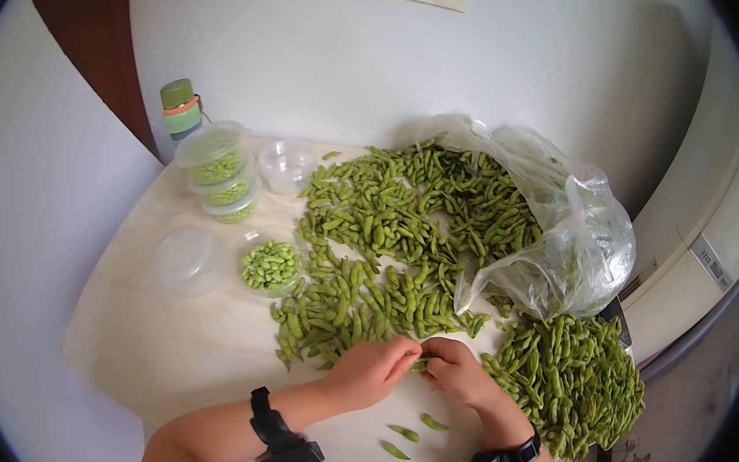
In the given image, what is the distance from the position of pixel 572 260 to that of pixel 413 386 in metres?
0.277

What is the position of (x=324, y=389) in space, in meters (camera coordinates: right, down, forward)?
(-0.048, 0.174, 0.259)

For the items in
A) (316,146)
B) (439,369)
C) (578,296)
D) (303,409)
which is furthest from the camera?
(316,146)

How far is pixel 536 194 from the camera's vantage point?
17.20 inches

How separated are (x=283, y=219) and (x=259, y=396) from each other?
0.330 m

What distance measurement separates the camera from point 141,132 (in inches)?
20.59

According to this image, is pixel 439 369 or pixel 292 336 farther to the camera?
pixel 292 336

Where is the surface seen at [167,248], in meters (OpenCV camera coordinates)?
(-0.334, 0.032, 0.362)

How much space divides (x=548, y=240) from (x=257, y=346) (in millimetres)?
421

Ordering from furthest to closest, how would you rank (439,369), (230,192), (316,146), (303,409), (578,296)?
(316,146), (230,192), (578,296), (439,369), (303,409)

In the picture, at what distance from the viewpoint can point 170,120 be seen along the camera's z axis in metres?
0.390

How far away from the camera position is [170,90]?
345 millimetres

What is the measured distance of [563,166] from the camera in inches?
19.53

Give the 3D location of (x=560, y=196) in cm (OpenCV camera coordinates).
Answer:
(33.0, -5.5, 38.1)

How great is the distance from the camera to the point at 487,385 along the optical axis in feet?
0.833

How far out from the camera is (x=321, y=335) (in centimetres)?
34.5

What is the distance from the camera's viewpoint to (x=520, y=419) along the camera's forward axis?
0.748 feet

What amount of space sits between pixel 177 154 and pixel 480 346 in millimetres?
546

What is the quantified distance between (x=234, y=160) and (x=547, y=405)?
605mm

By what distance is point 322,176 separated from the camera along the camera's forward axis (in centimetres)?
57.3

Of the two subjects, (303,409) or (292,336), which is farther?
(292,336)

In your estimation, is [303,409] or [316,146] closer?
[303,409]

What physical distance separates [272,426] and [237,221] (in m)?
0.350
